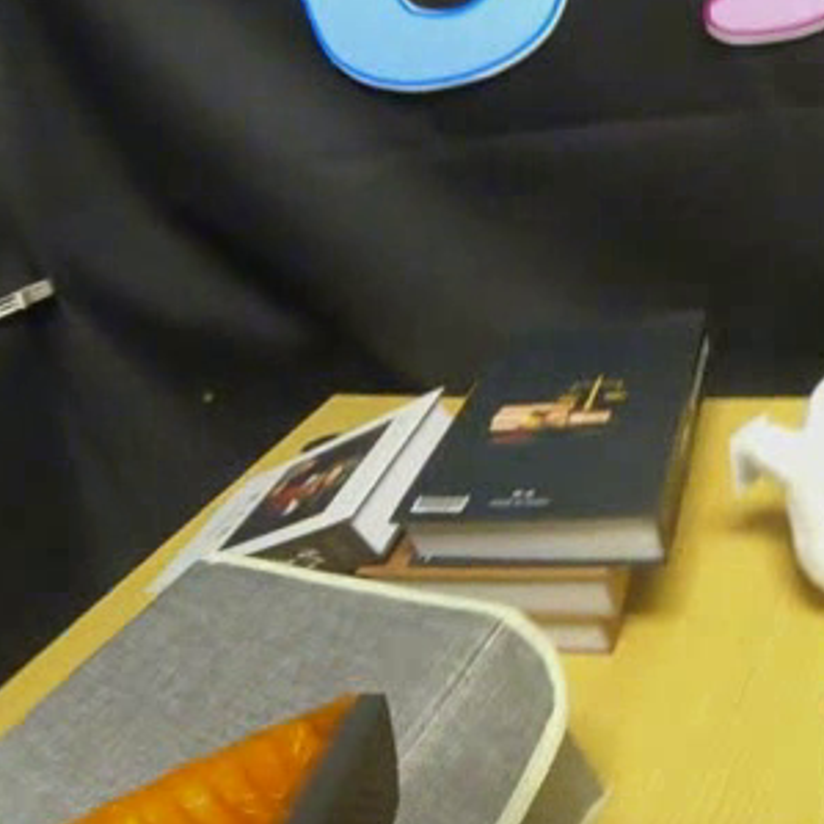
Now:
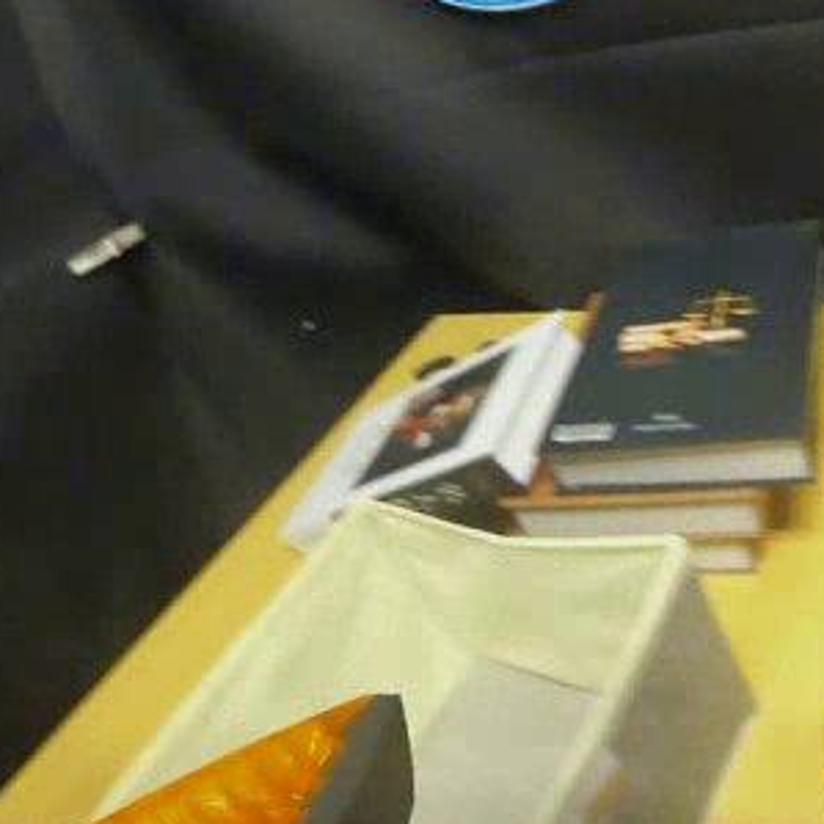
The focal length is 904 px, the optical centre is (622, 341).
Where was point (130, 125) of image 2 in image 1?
[50, 178]
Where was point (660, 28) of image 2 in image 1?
[559, 117]
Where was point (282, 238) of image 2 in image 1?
[184, 301]
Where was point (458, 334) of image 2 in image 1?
[347, 413]
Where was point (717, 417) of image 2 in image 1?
[576, 495]
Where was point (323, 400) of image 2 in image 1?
[212, 469]
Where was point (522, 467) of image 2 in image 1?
[379, 536]
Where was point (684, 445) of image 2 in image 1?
[539, 520]
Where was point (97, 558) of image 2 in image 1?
out of view
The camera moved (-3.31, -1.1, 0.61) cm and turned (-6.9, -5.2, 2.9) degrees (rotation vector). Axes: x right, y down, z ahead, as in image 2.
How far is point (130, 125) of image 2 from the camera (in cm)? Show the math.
Match in image 1: (50, 178)
Lens distortion: too large to triangulate
Depth ≈ 102.0 cm
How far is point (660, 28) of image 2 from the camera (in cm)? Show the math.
Match in image 1: (559, 117)
Lens distortion: too large to triangulate
Depth ≈ 76.2 cm
